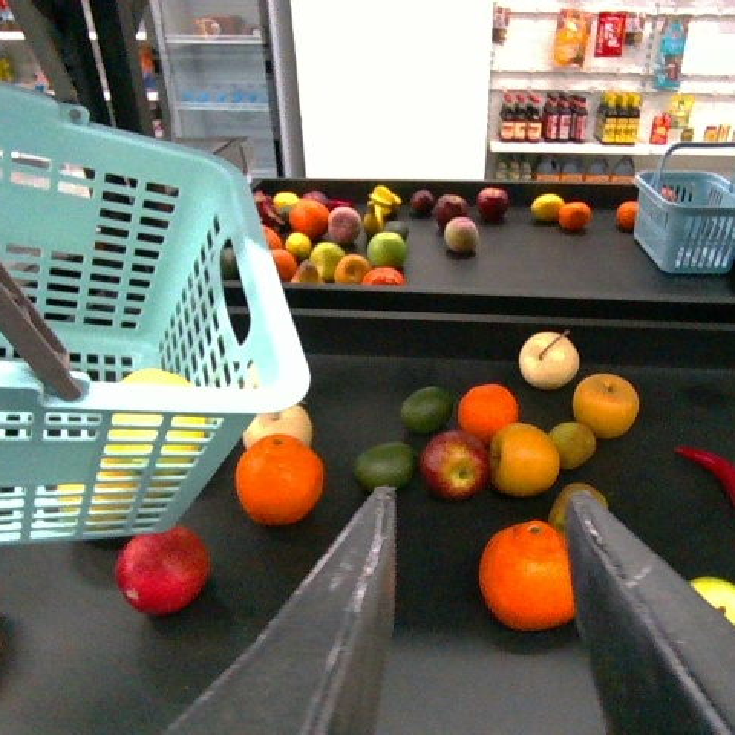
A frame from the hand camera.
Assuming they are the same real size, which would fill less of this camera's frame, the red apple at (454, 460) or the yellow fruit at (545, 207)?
the yellow fruit
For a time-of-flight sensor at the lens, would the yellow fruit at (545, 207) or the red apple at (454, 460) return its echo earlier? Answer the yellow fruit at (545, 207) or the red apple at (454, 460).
the red apple
